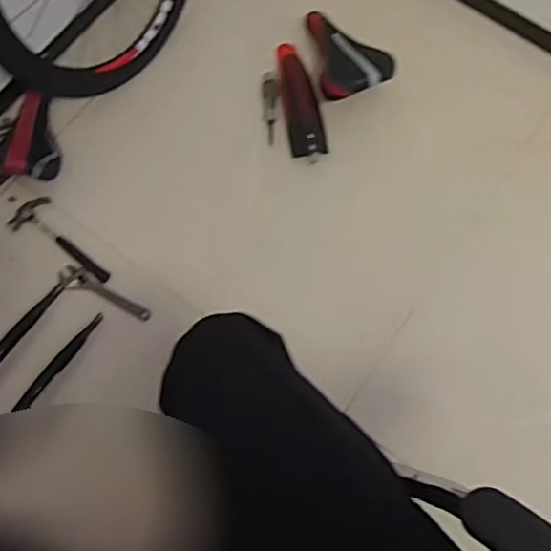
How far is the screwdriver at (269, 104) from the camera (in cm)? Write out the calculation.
Opposite edges: (270, 72), (269, 145)
Actual size parallel to the image plane ≈ 15.7 cm
Apparent size = sqrt((270 - 269)^2 + (145 - 72)^2) = 73 px
Focal length ≈ 600 px
Depth = focal length * actual size / apparent size = 600 * 15.7 / 73 = 129.0 cm
